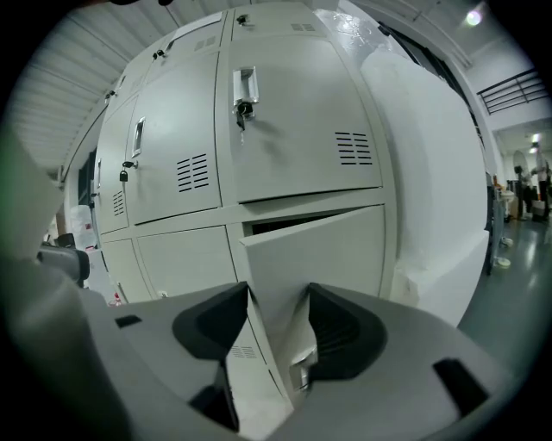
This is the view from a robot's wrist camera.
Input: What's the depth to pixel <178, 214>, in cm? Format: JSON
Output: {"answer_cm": 21.9}
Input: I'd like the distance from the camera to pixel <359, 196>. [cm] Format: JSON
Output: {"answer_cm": 20.1}
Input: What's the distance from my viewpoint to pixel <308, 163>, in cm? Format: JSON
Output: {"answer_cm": 19.0}
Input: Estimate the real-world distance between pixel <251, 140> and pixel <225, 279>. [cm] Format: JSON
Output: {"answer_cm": 24.9}
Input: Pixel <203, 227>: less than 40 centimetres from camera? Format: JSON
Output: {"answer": true}
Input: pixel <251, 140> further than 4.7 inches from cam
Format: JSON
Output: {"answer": true}
